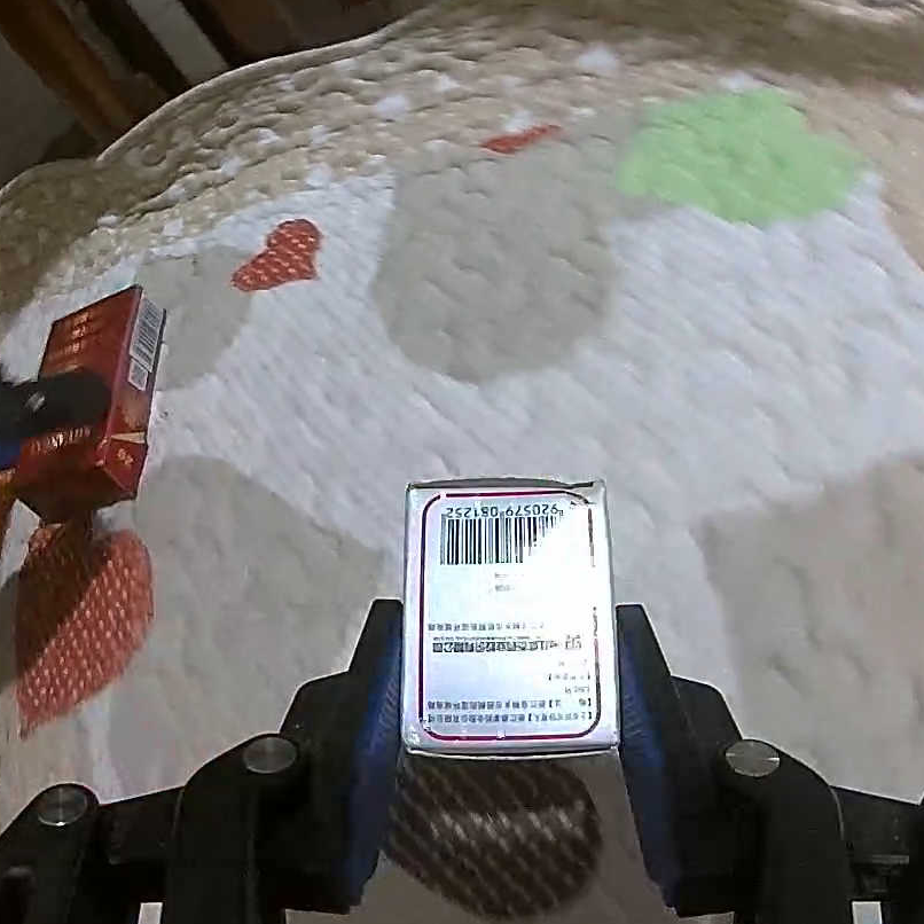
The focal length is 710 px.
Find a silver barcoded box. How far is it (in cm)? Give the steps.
Pixel: (510, 612)
Opposite edges: (510, 479), (510, 757)
Size in pixels = 757 − 479 = 278 px
Real size ≈ 4.4 cm
Distance = focal length × real size ÷ size in pixels = 710 × 4.4 ÷ 278 = 11.2 cm
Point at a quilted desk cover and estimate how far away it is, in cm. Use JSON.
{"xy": [745, 360], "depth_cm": 19.0}
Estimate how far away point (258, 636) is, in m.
0.20
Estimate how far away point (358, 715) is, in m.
0.08
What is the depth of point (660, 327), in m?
0.20
